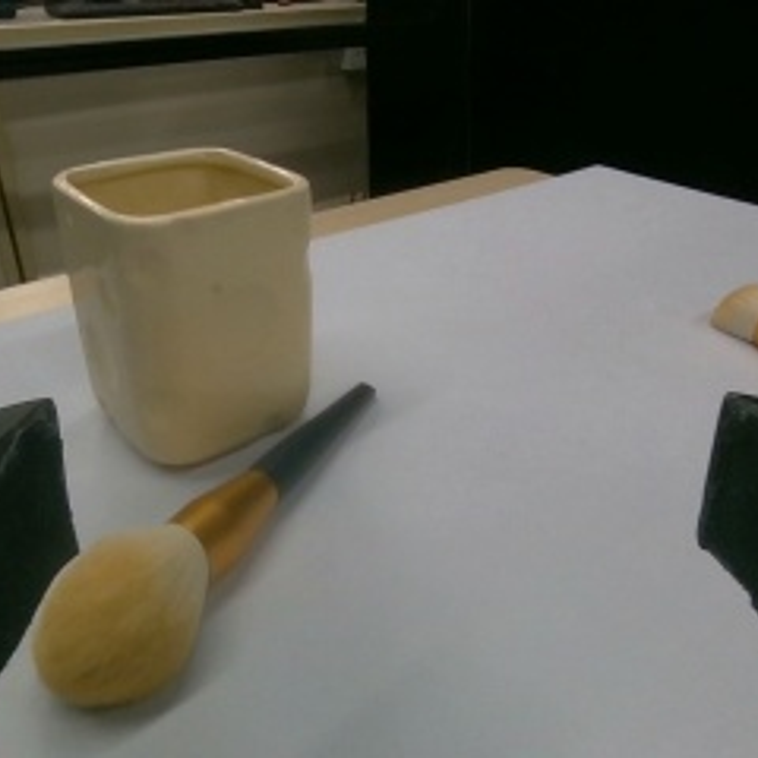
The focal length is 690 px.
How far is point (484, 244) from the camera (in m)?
0.508
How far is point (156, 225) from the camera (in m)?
0.225
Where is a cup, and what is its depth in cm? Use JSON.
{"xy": [187, 219], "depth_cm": 22.9}
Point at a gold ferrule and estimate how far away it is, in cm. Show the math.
Position in the image: (225, 516)
Edges: (213, 489), (251, 544)
Span in pixels = √((251 - 213)² + (544 - 489)²) = 67 px
Physical span ≈ 2.3 cm
Depth = focal length × physical span / span in pixels = 690 × 2.3 / 67 = 23.7 cm
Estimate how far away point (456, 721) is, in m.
0.192
